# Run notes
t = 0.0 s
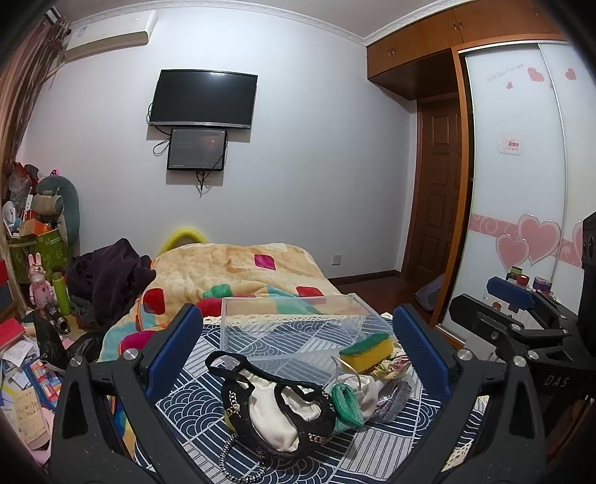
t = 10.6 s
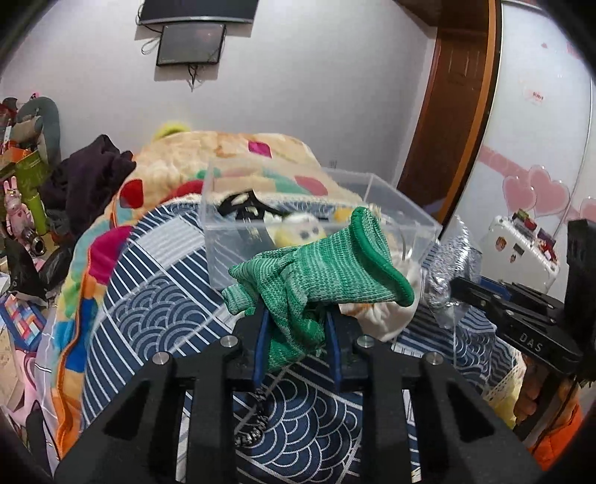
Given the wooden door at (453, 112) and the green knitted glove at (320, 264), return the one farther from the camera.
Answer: The wooden door.
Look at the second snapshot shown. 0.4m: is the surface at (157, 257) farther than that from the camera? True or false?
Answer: False.
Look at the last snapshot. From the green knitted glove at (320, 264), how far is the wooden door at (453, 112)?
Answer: 2.26m.
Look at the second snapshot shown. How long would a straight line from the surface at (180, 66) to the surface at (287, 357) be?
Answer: 1.59m.
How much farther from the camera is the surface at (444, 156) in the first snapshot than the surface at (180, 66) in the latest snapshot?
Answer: 0.82m.
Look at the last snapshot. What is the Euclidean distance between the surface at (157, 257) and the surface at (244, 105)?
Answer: 1.46m.
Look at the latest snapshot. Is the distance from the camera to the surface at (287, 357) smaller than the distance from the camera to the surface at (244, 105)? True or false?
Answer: True.
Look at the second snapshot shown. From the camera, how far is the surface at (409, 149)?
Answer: 2.04m.
